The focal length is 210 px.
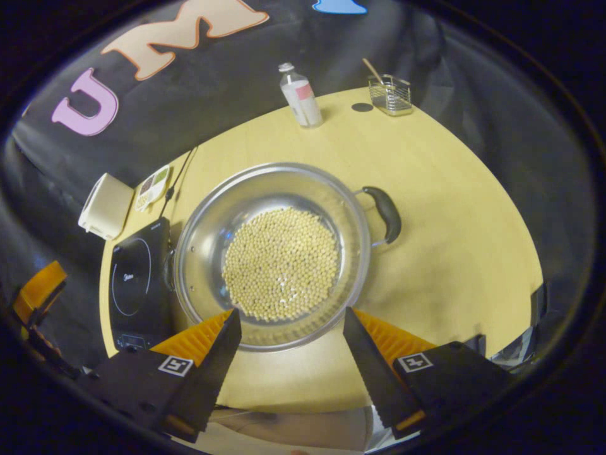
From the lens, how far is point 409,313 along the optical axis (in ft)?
0.689

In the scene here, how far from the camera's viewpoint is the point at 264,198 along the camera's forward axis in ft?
1.069

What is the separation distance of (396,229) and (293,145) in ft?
1.031

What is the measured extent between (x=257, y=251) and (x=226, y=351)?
219 mm

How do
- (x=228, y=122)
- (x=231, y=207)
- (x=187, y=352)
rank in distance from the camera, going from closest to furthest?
(x=187, y=352) → (x=231, y=207) → (x=228, y=122)

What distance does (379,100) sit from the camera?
1.213 ft

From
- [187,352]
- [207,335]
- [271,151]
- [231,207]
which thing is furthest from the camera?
[271,151]

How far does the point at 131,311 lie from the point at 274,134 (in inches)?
22.50

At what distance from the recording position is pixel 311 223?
304 mm

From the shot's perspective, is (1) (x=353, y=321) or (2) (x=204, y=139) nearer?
(1) (x=353, y=321)

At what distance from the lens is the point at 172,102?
1.174 feet

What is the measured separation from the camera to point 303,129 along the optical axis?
42.6 cm

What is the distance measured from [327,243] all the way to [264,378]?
250 millimetres

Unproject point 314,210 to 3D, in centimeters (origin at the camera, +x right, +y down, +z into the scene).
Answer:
(1.8, -3.0, 30.3)

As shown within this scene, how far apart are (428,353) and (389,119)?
1.612 feet

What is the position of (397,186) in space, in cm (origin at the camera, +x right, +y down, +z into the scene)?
(15.3, -7.5, 29.7)

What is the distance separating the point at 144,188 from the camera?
528mm

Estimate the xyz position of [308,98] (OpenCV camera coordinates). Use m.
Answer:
(0.017, -0.304, 0.341)

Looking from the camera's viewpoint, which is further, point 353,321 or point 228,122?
point 228,122

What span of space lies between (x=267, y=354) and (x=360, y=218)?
0.242 metres

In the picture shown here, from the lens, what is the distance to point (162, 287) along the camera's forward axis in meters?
0.283

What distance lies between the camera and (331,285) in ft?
0.835
